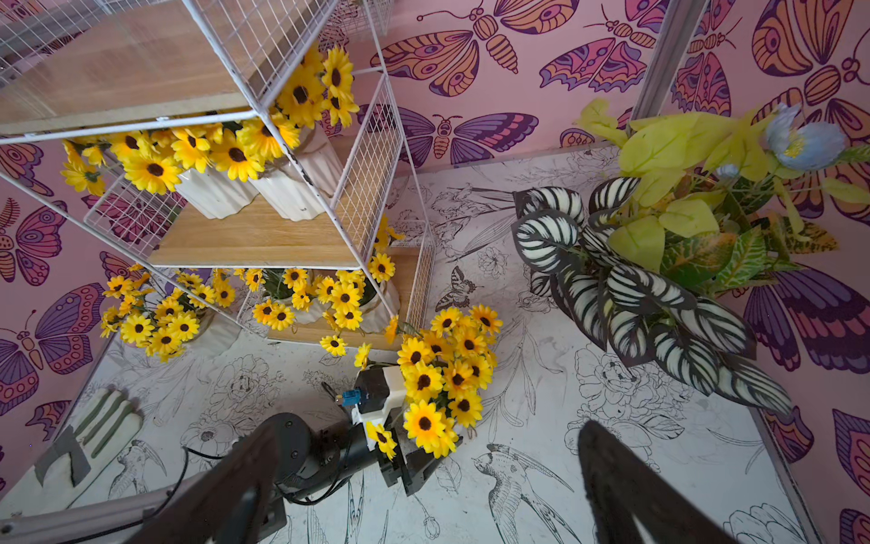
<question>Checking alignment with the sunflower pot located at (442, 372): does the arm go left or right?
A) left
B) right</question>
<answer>B) right</answer>
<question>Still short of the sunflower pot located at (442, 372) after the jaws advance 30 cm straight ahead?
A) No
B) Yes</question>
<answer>A) No</answer>
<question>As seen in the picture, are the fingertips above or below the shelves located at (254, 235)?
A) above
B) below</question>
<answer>B) below</answer>
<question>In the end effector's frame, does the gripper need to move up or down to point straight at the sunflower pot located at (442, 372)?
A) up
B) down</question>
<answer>B) down</answer>
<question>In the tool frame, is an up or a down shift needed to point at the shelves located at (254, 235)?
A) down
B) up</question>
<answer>A) down</answer>
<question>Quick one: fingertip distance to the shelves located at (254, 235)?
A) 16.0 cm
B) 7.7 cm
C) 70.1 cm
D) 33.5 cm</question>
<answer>D) 33.5 cm</answer>
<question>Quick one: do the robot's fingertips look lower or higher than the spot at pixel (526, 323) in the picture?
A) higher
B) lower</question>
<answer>B) lower</answer>
